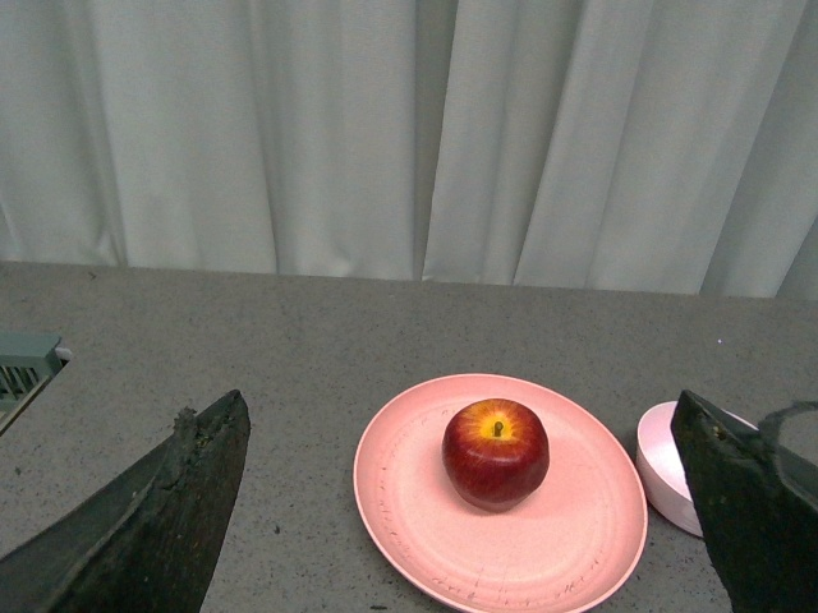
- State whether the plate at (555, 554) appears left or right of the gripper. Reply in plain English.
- Aligning the TCP with the plate at (555, 554) requires a shift to the right.
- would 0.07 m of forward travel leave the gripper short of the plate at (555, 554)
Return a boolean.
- True
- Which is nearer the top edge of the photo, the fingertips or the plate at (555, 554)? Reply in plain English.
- The fingertips are nearer the top of the photo than the plate at (555, 554).
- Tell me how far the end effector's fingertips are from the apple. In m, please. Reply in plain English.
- The distance from the fingertips to the apple is 0.282 m.
